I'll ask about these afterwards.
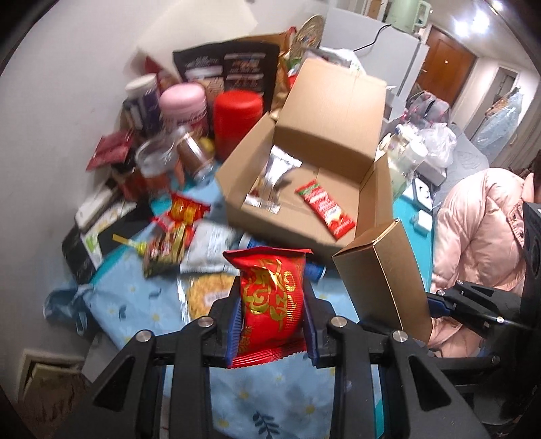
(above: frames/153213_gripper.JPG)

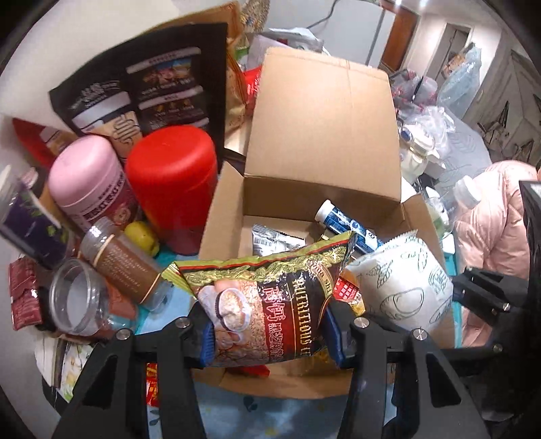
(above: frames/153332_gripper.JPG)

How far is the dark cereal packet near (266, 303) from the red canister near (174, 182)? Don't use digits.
fourteen centimetres
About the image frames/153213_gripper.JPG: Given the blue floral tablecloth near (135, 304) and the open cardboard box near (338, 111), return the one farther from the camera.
the open cardboard box
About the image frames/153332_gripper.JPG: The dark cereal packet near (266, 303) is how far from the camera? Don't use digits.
eight centimetres
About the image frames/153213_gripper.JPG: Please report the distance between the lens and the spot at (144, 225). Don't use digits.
thirty-five centimetres
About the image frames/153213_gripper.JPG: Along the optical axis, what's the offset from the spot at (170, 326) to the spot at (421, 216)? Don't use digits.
fourteen centimetres
